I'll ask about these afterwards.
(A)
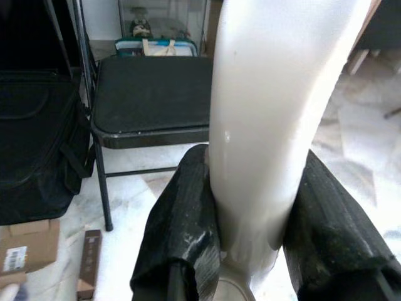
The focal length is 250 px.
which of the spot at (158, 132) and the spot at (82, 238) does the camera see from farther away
the spot at (82, 238)
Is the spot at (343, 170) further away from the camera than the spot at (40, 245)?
yes
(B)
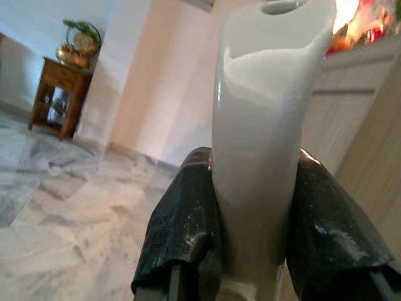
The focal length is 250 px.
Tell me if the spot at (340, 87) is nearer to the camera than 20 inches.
no
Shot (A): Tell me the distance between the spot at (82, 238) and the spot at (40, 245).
4.5 inches
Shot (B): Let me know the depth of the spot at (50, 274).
39.9 inches
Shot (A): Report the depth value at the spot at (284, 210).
2.4 inches
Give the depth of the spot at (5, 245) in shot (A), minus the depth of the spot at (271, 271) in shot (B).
26.2 inches
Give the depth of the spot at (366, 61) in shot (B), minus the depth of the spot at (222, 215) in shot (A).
29.8 inches
